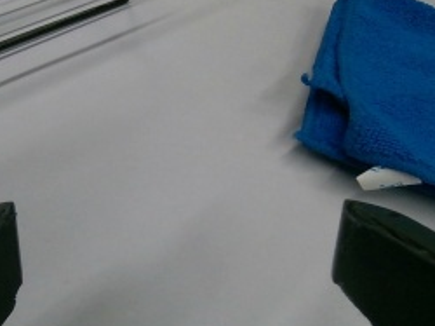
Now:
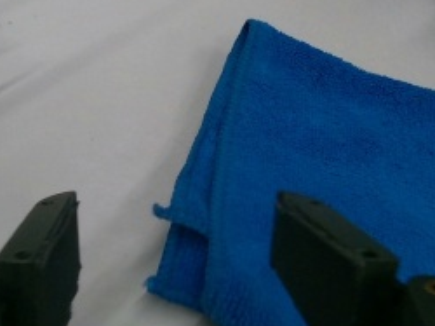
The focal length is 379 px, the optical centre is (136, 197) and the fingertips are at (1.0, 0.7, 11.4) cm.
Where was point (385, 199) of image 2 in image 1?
out of view
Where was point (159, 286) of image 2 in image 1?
[305, 137]
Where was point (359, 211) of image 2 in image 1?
out of view
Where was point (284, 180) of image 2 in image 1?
[394, 82]
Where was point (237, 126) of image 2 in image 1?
[350, 44]
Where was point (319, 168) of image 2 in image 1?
[421, 77]
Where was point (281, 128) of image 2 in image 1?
[385, 50]
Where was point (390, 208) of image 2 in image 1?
out of view
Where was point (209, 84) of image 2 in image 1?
[317, 28]
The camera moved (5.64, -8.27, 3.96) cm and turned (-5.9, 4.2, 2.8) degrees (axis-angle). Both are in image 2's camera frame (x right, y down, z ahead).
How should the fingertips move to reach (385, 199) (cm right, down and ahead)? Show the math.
In image 1: out of view, so can't triangulate
Estimated depth ≈ 16.8 cm
Right of the camera ≈ 11.2 cm
Down from the camera ≈ 0.1 cm
From the fingertips = (right, down, depth) − fingertips = (11.2, 0.1, 16.8) − (1.0, 0.7, 11.4) = (10.2, -0.6, 5.4) cm
Would closing now pinch that exact spot? no
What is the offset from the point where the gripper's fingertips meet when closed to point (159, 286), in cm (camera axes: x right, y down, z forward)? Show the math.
In image 1: (305, 137)
Lens distortion: small
With the camera's turn undone = (305, 137) rotated by (5.9, -4.2, -2.8) degrees = (272, 91)
Parallax in y = 91 − 286 = -195 px
Pixels from centre = 91 − 197 = -106 px
Depth = (focal length × move down − pixels from centre × move ahead) / parallax = (379 × (-8.27) − (-106) × 3.96) / (-195) = (-3134.33 − (-419.76)) / (-195) = -2714.57 / (-195) = 13.9 cm
Right of the camera = (x − centre x) × depth / focal length = (159 − 136) × 13.9 / 379 = 0.8 cm
Down from the camera = (y − centre y) × depth / focal length = (286 − 197) × 13.9 / 379 = 3.3 cm
From the fingertips = (right, down, depth) − fingertips = (0.8, 3.3, 13.9) − (1.0, 0.7, 11.4) = (-0.2, 2.6, 2.5) cm
Would closing now pinch that exact spot? no
